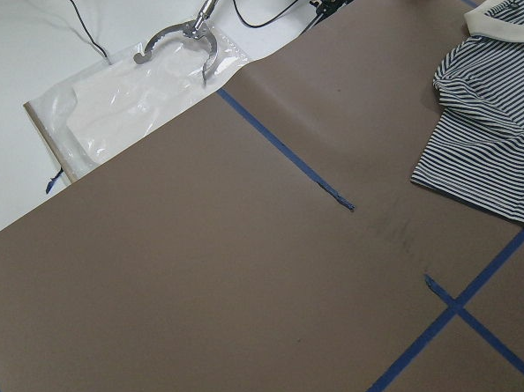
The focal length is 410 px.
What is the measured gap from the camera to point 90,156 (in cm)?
65.8

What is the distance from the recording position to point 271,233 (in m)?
0.467

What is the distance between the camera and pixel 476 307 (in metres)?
0.417

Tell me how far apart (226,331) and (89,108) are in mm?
483

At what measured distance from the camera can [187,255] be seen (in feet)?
1.509

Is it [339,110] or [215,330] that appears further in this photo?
[339,110]

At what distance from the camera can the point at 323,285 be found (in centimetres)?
43.6

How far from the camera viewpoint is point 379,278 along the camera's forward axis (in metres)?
0.437

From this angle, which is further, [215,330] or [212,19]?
[212,19]

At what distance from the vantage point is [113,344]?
1.370ft

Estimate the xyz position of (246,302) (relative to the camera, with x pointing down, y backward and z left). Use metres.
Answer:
(0.113, -0.432, 0.016)

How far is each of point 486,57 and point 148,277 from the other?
21.24 inches

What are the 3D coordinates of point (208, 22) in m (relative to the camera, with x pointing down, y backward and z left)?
(-0.337, -0.800, 0.105)

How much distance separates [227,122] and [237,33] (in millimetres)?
318

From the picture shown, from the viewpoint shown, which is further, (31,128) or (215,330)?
(31,128)

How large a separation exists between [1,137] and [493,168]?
0.748 meters

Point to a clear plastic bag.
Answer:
[131, 100]

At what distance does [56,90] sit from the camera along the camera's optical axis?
2.403ft
